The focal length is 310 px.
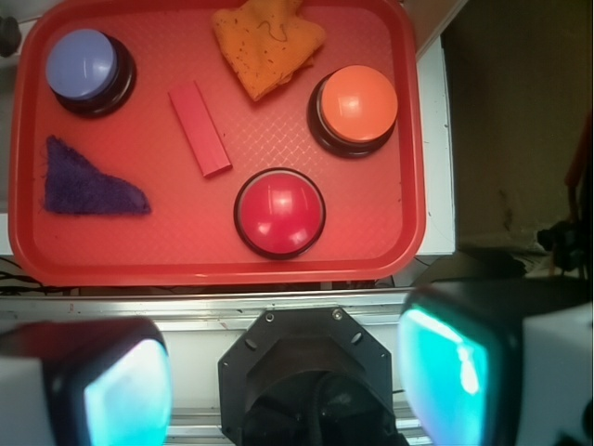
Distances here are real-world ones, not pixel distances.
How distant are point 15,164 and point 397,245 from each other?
37.9 cm

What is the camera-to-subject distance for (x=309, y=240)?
0.274m

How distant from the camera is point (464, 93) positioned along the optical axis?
1.006ft

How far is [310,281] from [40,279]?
0.255m

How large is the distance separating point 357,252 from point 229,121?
17.7 centimetres

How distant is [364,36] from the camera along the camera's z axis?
0.304m

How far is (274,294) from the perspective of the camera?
11.01 inches

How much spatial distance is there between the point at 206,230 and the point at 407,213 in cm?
19.5

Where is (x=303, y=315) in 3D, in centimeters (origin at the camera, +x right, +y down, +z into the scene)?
(1.9, 7.6, 26.5)

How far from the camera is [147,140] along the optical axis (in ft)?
0.957

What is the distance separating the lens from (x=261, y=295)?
27.9cm

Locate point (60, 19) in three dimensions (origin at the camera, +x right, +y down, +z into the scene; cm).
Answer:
(-23.5, -22.0, 29.1)

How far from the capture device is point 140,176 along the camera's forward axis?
0.950 ft

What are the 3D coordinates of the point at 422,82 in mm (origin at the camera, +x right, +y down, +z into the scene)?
(148, -153, 313)

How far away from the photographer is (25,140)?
28.0 cm

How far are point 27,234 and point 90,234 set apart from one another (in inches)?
2.51

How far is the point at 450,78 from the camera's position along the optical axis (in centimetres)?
31.3

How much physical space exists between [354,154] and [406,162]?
55 mm
